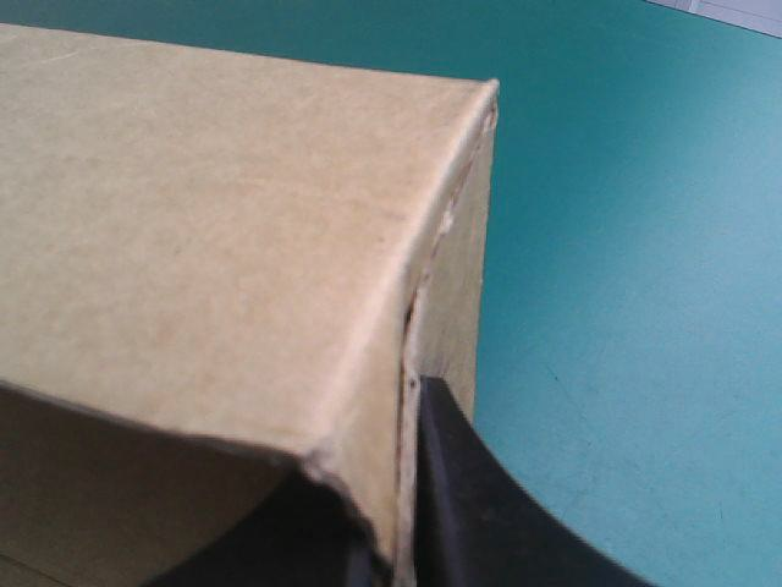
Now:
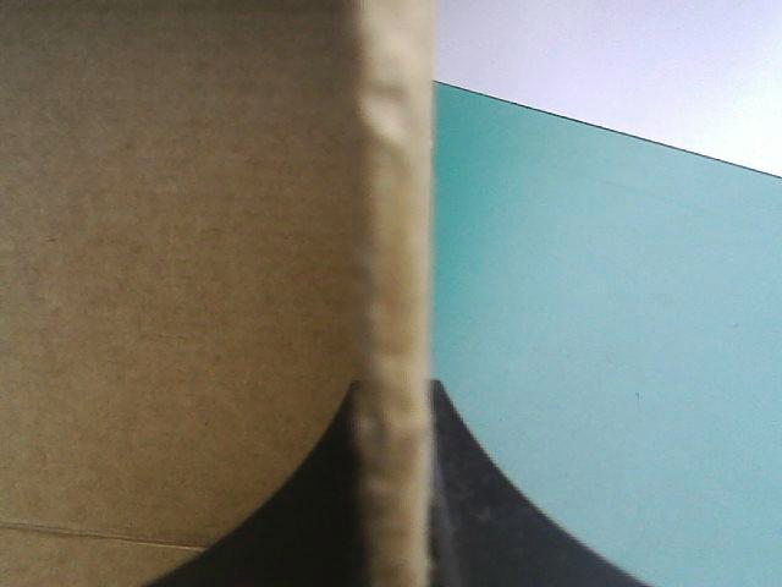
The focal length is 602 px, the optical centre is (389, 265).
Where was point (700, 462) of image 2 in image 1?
out of view
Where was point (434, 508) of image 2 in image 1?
on the gripper
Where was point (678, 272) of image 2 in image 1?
out of view
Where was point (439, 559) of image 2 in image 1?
on the gripper
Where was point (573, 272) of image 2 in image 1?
out of view
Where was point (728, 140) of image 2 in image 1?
out of view
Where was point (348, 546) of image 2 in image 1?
on the gripper
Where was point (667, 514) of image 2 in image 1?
out of view
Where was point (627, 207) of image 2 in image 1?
out of view
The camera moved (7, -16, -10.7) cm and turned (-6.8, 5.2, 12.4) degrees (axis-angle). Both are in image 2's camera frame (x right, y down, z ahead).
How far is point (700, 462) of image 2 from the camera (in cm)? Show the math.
Match in image 1: out of view, so can't triangulate
Depth ≈ 38.4 cm
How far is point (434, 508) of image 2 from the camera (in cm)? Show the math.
Match in image 1: it moves with the camera, so can't triangulate
Depth ≈ 7.8 cm
